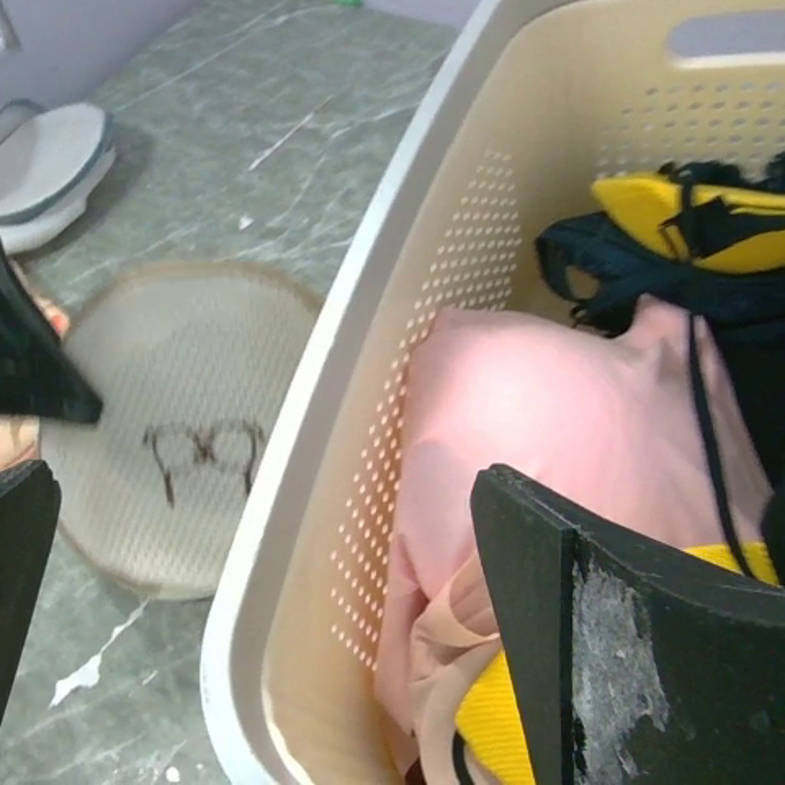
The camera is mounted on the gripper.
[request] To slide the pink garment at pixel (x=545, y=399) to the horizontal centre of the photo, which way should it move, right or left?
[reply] left
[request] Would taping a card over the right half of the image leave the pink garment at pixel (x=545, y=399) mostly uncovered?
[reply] no
